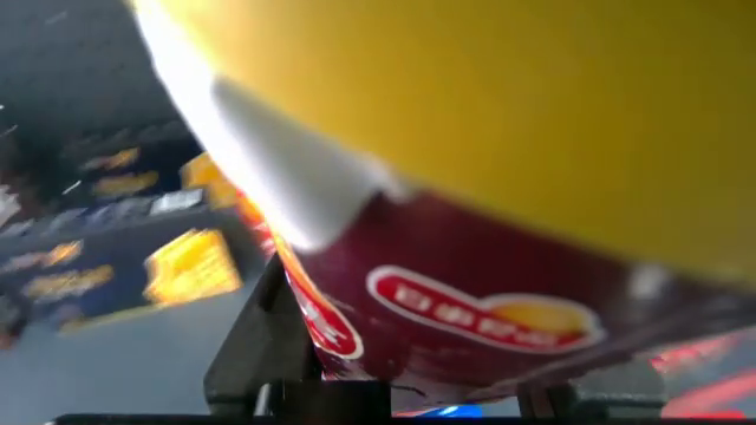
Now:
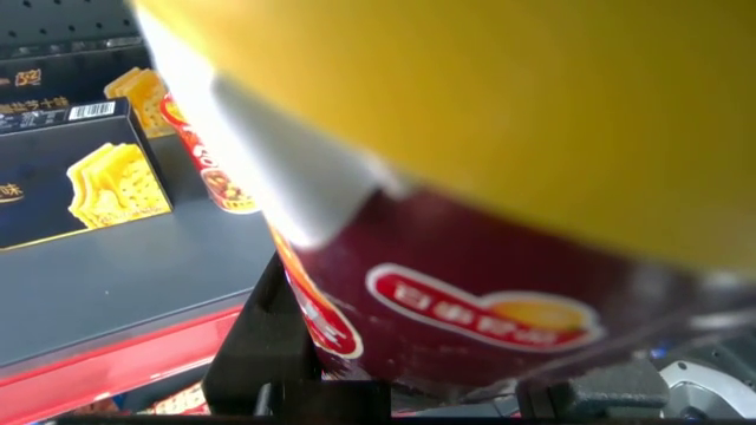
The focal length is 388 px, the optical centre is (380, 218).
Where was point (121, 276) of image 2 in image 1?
[191, 356]
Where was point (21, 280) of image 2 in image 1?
[106, 352]
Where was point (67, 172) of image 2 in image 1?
[154, 255]
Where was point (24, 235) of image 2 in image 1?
[111, 308]
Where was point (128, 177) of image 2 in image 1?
[204, 260]
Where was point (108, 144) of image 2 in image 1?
[189, 231]
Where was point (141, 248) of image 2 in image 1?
[211, 326]
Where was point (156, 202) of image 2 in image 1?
[228, 279]
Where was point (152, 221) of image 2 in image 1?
[223, 297]
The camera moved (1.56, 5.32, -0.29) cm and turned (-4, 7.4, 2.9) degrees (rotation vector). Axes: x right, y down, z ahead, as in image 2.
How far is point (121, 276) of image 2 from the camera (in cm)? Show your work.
In image 1: (191, 356)
Lens distortion: small
Without the rotation = (191, 356) rotated by (4, -7.4, -2.9) degrees = (137, 346)
Shift in y = 346 − 276 = 70 px
Pixels from centre = 346 − 218 = 128 px
Depth = (focal length × move down − pixels from centre × move ahead) ÷ shift = (388 × 5.32 − 128 × (-0.29)) ÷ 70 = (2064.16 − (-37.12)) ÷ 70 = 2101.28 ÷ 70 = 30.0 cm
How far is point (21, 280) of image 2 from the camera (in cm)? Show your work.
In image 1: (106, 352)
Lens distortion: small
Without the rotation = (106, 352) rotated by (4, -7.4, -2.9) degrees = (39, 351)
Shift in y = 351 − 280 = 71 px
Pixels from centre = 351 − 218 = 133 px
Depth = (focal length × move down − pixels from centre × move ahead) ÷ shift = (388 × 5.32 − 133 × (-0.29)) ÷ 71 = (2064.16 − (-38.57)) ÷ 71 = 2102.73 ÷ 71 = 29.6 cm
